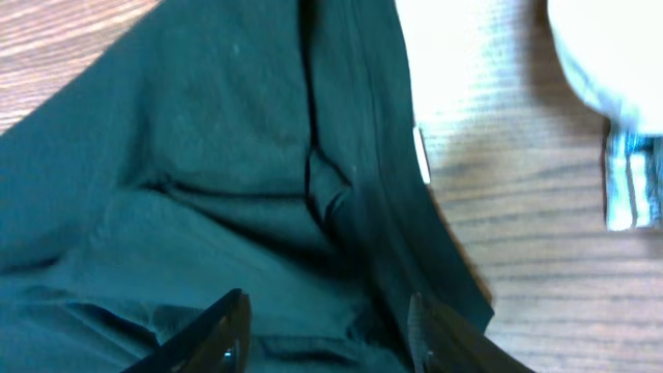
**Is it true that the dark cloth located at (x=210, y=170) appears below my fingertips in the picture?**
No.

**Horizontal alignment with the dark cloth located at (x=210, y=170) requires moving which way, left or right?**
Left, no doubt.

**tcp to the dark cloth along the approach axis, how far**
10.7 cm more.

